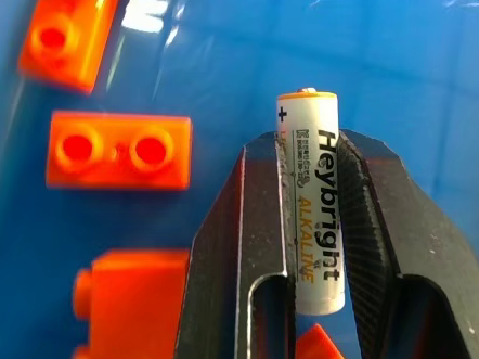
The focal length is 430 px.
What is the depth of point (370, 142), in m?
0.089
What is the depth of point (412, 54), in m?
0.126
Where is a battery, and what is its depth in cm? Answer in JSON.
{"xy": [307, 113], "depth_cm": 9.4}
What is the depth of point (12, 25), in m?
0.109
